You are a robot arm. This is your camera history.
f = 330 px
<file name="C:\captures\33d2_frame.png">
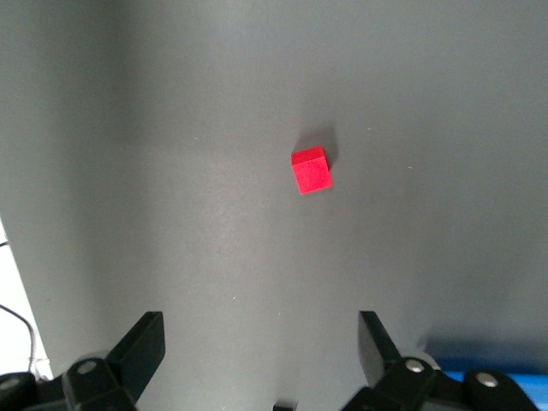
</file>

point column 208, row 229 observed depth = 42.2 cm.
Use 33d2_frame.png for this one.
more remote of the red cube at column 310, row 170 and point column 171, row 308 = Point column 171, row 308.
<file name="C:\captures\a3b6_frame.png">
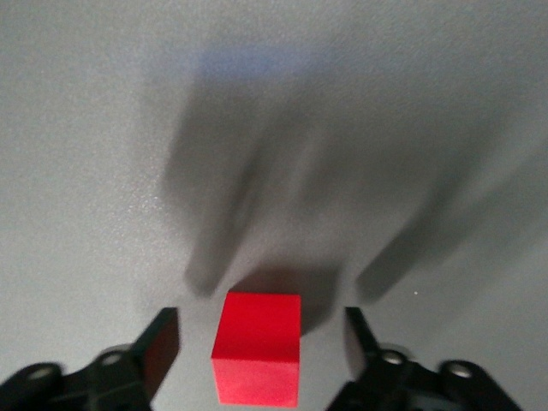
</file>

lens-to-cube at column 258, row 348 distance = 13.3 cm.
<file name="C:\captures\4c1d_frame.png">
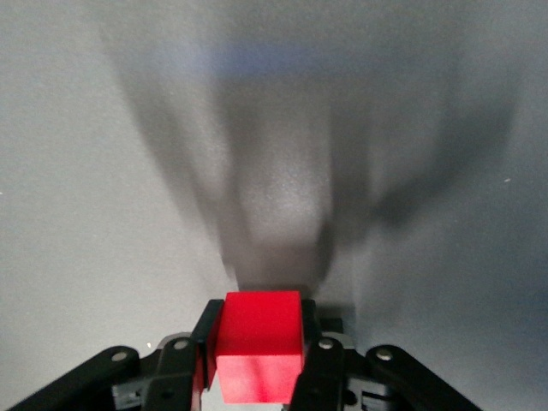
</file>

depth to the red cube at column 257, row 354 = 12.5 cm.
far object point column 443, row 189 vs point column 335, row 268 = Point column 335, row 268.
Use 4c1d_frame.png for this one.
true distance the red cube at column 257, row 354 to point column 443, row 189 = 9.9 cm.
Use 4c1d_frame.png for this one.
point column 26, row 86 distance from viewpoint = 11.9 cm.
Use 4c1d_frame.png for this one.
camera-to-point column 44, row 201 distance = 14.6 cm.
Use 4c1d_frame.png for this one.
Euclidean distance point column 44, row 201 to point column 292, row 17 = 13.0 cm.
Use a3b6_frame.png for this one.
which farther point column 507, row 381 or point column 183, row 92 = Point column 507, row 381.
